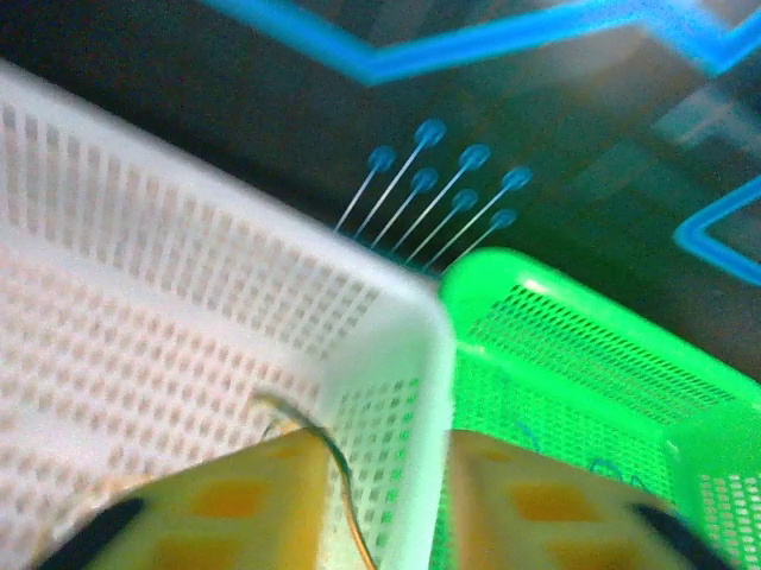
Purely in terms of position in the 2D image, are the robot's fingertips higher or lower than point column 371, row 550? higher
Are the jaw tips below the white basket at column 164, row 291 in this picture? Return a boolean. true
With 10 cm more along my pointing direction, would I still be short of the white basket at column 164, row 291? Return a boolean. true
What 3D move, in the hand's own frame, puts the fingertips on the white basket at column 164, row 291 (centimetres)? 14.6 left / 6.9 down / 19.7 forward
